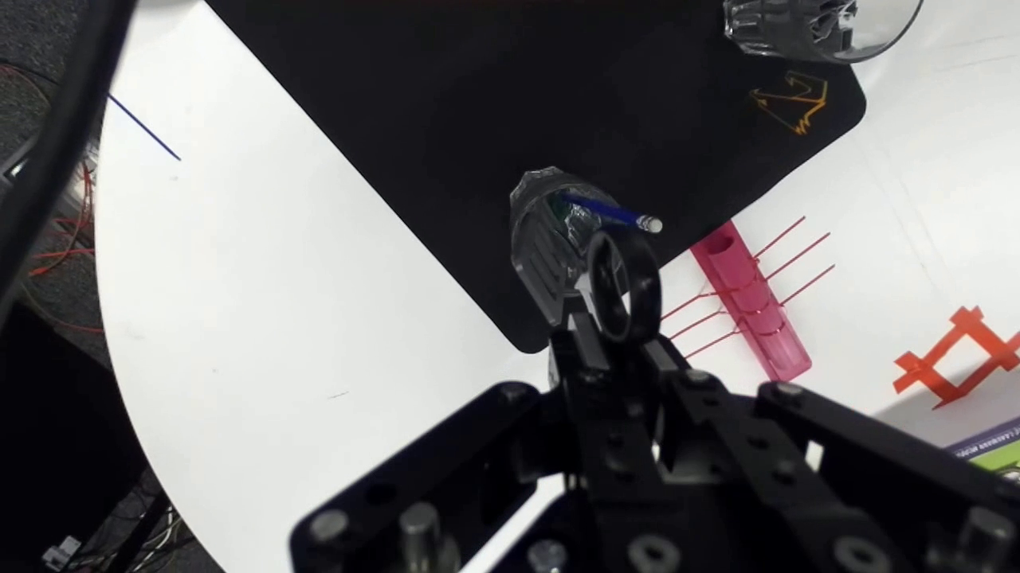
Question: The pink holder less wide than 2 centimeters? Reply YES or NO.
Answer: NO.

Question: What is the distance between the camera and the pink holder, in cm?
Answer: Around 52.8 centimeters.

